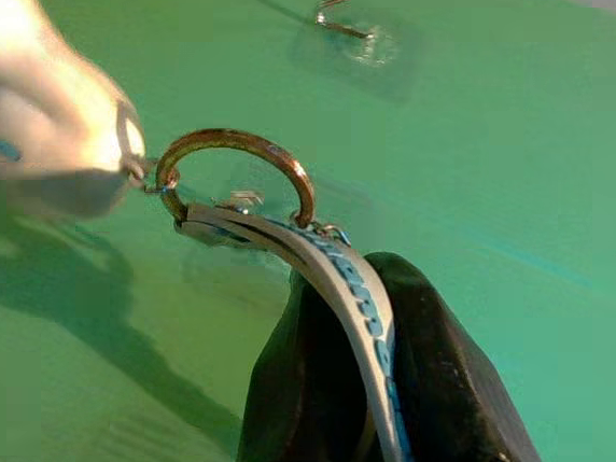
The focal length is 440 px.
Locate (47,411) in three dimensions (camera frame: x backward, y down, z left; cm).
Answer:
(-12.9, 5.3, 7.6)

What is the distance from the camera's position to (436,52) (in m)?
0.215

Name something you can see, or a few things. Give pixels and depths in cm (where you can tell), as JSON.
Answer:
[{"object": "blue strap", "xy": [365, 297], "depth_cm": 6.6}, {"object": "keys", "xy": [232, 194]}]

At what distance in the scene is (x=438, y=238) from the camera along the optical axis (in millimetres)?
170

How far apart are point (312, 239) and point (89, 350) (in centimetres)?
10.2

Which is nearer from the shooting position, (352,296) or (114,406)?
(352,296)

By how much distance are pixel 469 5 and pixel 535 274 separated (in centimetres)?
15.5

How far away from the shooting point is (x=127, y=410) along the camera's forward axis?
132 millimetres

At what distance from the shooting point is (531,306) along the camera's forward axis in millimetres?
164

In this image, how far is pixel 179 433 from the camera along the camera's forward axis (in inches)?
5.16

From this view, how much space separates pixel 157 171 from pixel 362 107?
0.124m

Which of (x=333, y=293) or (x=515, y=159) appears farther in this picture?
(x=515, y=159)

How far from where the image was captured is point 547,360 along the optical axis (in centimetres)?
15.5

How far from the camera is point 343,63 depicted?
0.202 meters

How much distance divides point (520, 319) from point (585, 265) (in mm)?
41

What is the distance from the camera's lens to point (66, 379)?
5.22 inches

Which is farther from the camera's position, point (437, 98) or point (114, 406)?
point (437, 98)

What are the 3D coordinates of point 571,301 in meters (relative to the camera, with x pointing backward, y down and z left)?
(-0.167, 0.027, -0.103)
